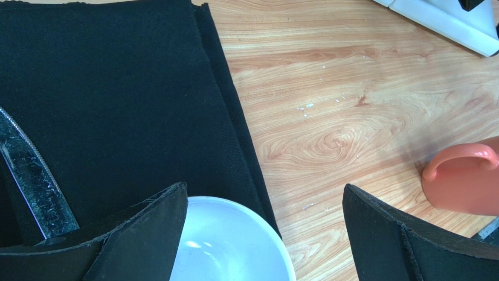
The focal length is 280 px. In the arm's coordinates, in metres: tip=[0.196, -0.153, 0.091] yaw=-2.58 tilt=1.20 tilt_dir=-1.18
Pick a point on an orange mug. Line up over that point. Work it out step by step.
Orange mug: pixel (489, 185)
Going straight down, the gripper lands at: (223, 206)
Error right in the picture ≈ 0.236 m
Error up in the picture ≈ 0.025 m
Picture right, in the arm's axes = (cos(yaw), sin(yaw)) = (cos(-2.58), sin(-2.58)) = (-0.846, -0.533)
Picture up, in the arm's axes = (-sin(yaw), cos(yaw)) = (0.533, -0.846)
Move = error right · picture right + error up · picture up = 0.236 · (-0.846, -0.533) + 0.025 · (0.533, -0.846) = (-0.186, -0.147) m
Target = tip + move = (0.196, -0.153) + (-0.186, -0.147) = (0.010, -0.300) m
Length of the move = √((-0.186)² + (-0.147)²) = 0.237 m
Lined up before moving (within 0.02 m)? 0.237 ≥ 0.02, so no
